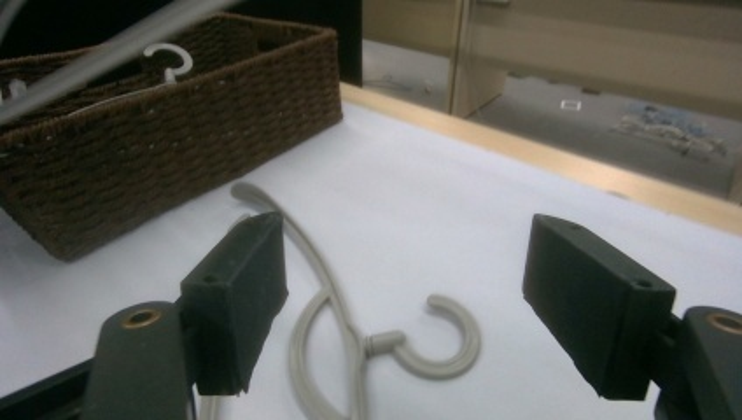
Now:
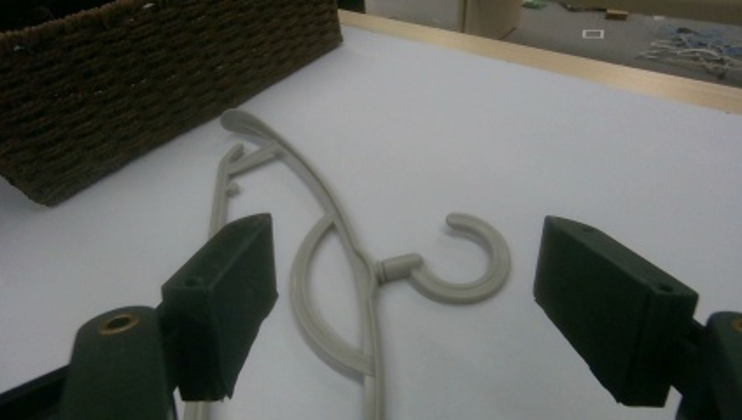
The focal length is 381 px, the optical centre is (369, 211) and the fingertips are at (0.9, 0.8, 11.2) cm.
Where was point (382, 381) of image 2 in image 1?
out of view
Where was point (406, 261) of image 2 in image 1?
[391, 337]
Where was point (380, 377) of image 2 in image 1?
out of view
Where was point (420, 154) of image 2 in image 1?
[407, 235]
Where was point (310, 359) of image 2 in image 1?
out of view
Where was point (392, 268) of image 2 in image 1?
[379, 343]
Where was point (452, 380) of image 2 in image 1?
out of view
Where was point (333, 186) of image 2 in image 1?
[329, 260]
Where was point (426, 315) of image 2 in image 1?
[406, 389]
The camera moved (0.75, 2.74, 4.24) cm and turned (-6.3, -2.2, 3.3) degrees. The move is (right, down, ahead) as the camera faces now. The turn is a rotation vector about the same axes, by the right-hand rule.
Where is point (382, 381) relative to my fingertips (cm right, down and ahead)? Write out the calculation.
In image 1: out of view, so can't triangulate
Depth by eye ≈ 18.5 cm
Right of the camera = (x - centre x) · depth / focal length = (382 - 369) · 18.5 / 381 = 0.6 cm
Down from the camera = (y - centre y) · depth / focal length = (381 - 211) · 18.5 / 381 = 8.3 cm
Offset = (right, down, depth) - fingertips = (0.6, 8.3, 18.5) - (0.9, 0.8, 11.2) = (-0.3, 7.5, 7.3) cm
Would closing now pinch that exact spot? no
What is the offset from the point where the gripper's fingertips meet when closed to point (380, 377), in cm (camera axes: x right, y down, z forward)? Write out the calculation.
In image 1: out of view, so can't triangulate
Depth by eye ≈ 18.6 cm
Right of the camera = (x - centre x) · depth / focal length = (380 - 369) · 18.6 / 381 = 0.5 cm
Down from the camera = (y - centre y) · depth / focal length = (377 - 211) · 18.6 / 381 = 8.1 cm
Offset = (right, down, depth) - fingertips = (0.5, 8.1, 18.6) - (0.9, 0.8, 11.2) = (-0.4, 7.3, 7.4) cm
Would closing now pinch that exact spot? no
